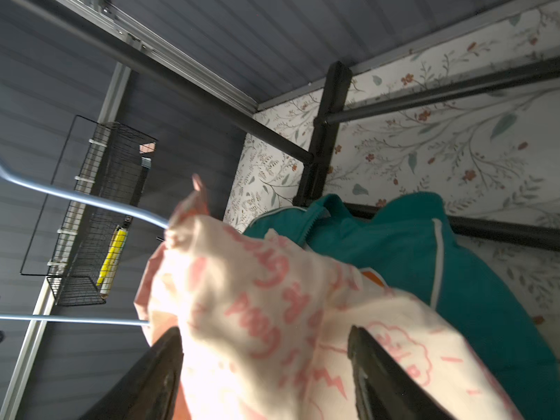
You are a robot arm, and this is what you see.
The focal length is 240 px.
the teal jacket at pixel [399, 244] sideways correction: Right by 111 millimetres.
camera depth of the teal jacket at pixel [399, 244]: 202 millimetres.
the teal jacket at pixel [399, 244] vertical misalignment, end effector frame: Down by 29 millimetres.
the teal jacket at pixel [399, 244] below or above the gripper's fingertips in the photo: Above.
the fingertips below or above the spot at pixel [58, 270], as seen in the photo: Below.
